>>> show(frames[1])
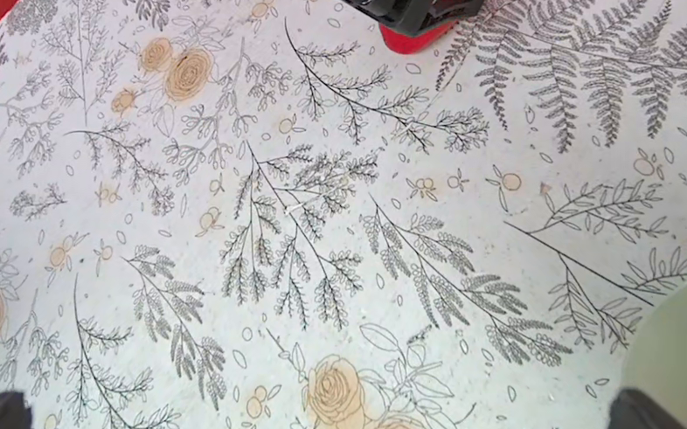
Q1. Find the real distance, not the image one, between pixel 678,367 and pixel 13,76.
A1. around 50.3 centimeters

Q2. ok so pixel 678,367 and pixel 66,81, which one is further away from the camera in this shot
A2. pixel 66,81

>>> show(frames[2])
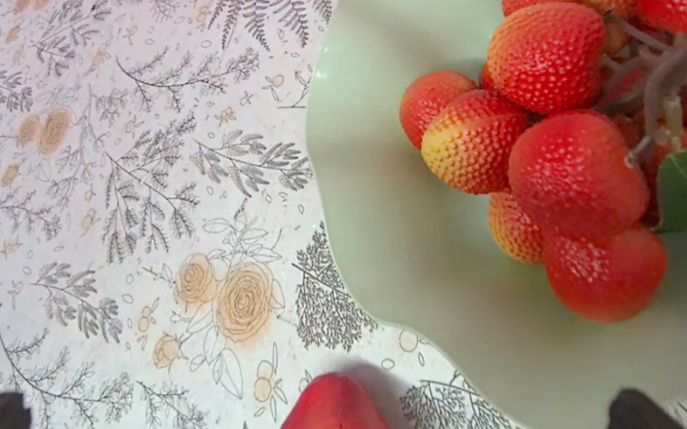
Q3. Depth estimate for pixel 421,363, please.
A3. around 27.8 centimeters

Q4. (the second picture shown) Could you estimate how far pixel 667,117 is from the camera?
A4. around 16.8 centimeters

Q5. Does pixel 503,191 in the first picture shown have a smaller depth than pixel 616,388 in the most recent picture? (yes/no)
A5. no

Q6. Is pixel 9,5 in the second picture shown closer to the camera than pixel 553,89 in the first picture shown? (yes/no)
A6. no

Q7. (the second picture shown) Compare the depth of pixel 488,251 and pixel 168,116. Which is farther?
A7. pixel 168,116

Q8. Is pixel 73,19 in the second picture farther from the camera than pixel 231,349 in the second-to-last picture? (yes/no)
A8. yes

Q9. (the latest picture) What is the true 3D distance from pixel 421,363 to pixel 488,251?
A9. around 5.7 centimeters

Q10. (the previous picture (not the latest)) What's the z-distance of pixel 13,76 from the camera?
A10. around 48.0 centimeters

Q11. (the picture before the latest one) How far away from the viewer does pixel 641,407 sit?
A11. around 9.5 centimeters

